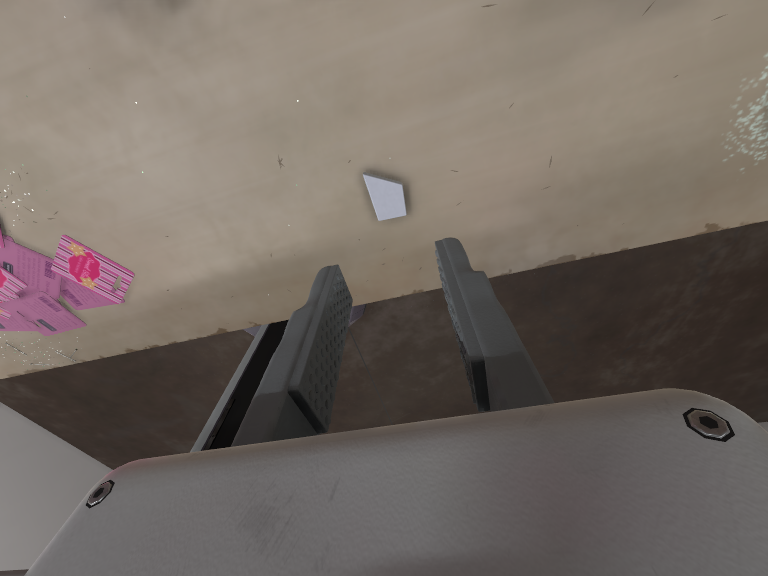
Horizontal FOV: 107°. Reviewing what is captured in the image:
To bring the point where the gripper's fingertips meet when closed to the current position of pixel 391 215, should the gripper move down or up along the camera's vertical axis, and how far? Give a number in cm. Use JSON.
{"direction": "up", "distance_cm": 4.4}

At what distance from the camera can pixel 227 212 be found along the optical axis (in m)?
0.237

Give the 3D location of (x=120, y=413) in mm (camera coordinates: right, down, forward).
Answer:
(-1595, 760, 1736)

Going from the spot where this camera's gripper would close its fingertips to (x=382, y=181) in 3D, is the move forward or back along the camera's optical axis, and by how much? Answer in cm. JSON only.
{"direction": "forward", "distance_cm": 6.7}

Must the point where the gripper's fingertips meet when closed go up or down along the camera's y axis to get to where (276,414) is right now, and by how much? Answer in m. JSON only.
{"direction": "down", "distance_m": 0.044}

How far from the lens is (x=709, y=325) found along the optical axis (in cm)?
125.2

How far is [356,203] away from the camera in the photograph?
0.230 m

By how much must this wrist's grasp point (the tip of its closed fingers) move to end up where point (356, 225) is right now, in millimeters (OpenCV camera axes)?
(-27, -39, 95)

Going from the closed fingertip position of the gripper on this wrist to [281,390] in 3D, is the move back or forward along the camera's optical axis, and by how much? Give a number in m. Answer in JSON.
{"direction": "back", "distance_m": 0.069}

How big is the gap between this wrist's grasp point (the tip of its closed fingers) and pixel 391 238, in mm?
105

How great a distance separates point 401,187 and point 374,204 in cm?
2.4

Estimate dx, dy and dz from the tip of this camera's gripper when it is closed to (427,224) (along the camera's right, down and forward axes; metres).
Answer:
(0.033, -0.040, 0.093)

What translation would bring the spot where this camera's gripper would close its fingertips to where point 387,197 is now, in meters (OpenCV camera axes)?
(-0.001, -0.056, 0.073)

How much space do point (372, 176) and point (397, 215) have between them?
3.5 cm

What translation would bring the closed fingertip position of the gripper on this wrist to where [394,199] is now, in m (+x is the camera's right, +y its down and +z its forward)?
(0.004, -0.054, 0.074)

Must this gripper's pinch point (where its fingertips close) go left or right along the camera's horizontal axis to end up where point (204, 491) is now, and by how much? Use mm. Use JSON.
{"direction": "left", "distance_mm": 32}

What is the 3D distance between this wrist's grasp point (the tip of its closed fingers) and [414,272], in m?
0.122

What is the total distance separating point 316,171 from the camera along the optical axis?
8.54 inches

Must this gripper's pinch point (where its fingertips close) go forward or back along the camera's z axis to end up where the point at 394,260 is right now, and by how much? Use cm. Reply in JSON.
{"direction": "forward", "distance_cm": 11.2}

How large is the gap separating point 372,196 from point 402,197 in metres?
0.023
